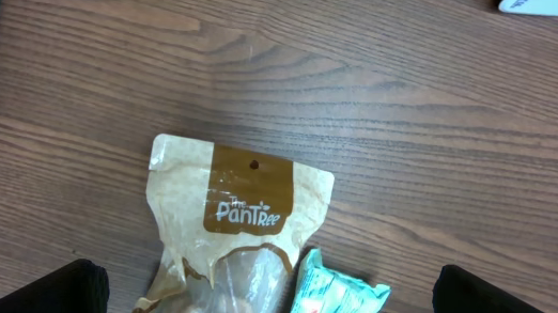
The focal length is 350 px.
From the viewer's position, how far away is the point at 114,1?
28.6 cm

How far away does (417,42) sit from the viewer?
1.019ft

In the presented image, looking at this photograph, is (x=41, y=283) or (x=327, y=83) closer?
(x=41, y=283)

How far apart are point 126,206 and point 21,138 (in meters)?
0.10

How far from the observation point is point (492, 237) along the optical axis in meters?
0.32

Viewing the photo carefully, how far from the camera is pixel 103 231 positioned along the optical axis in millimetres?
291

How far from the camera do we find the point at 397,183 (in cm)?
31.4

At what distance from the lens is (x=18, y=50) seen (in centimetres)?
27.9

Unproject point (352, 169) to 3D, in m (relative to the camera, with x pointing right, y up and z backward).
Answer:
(0.064, -0.011, -0.309)

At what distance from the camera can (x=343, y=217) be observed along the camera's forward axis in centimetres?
31.0

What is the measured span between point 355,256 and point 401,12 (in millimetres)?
221

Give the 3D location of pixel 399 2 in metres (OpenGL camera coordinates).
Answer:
(0.106, 0.136, -0.308)

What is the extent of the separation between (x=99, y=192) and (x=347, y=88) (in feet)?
0.76

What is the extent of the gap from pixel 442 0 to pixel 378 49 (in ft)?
0.24

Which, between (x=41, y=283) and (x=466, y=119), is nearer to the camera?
(x=41, y=283)

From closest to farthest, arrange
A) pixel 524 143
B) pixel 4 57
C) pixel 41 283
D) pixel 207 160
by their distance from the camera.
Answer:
1. pixel 41 283
2. pixel 207 160
3. pixel 4 57
4. pixel 524 143

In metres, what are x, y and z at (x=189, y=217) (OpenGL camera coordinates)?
(-0.062, -0.043, -0.241)

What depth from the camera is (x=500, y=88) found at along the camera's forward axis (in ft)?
1.05

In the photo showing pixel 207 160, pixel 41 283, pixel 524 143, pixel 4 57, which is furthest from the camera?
pixel 524 143

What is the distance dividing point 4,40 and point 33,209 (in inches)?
5.65

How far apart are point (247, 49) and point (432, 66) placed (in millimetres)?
165

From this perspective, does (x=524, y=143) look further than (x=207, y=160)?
Yes

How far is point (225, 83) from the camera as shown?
296mm
